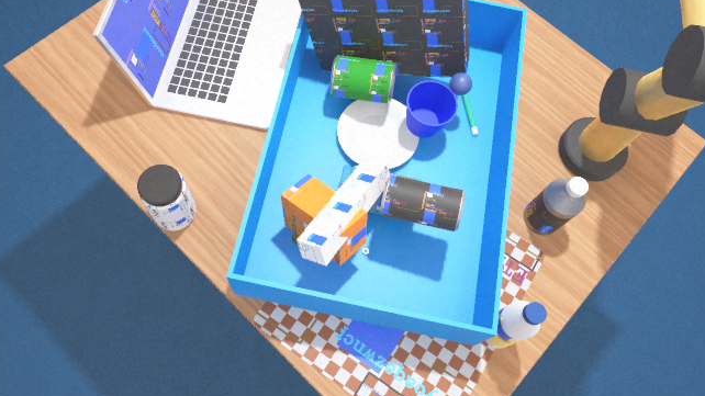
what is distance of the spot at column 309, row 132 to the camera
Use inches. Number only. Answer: 42.7
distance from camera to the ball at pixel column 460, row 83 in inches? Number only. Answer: 40.0
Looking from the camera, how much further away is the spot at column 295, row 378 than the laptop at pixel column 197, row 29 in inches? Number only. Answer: 26.2
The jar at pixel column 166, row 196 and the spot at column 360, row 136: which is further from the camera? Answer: spot at column 360, row 136
